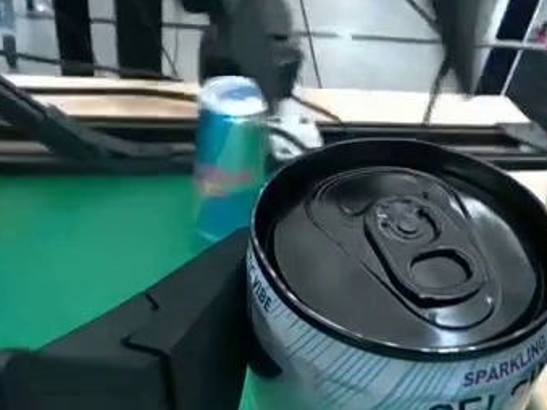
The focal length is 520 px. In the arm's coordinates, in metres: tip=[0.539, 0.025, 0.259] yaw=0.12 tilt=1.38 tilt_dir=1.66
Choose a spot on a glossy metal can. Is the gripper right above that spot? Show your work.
Glossy metal can: pixel (407, 292)
Spot straight below the gripper: (395, 252)
Offset right in the image: about -0.003 m
Offset up in the image: about -0.025 m
Image right, in the arm's axes = (cos(yaw), sin(yaw)) = (cos(0.12), sin(0.12)) = (0.993, 0.120)
Image up, in the arm's axes = (-sin(yaw), cos(yaw)) = (-0.120, 0.993)
Move = offset right * image right + offset up * image up = -0.003 * (0.993, 0.120) + (-0.025) * (-0.120, 0.993) = (0.000, -0.025) m
Goal = tip + move = (0.539, 0.025) + (0.000, -0.025) = (0.539, 0.000) m
Distance to move = sqrt(0.000^2 + (-0.025)^2) = 0.025 m
Lined up (within 0.02 m)? 0.025 >= 0.02, so no
